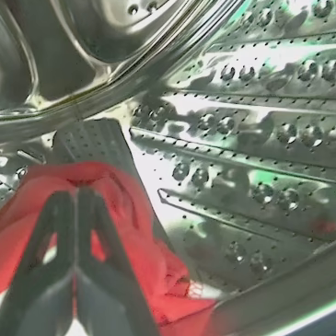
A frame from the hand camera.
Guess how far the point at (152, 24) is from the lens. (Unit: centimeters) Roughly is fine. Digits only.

41

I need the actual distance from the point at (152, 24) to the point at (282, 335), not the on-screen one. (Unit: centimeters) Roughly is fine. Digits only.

30

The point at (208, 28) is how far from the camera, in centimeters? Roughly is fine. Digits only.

41

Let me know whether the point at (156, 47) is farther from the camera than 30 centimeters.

Yes

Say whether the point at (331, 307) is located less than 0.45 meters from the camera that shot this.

Yes

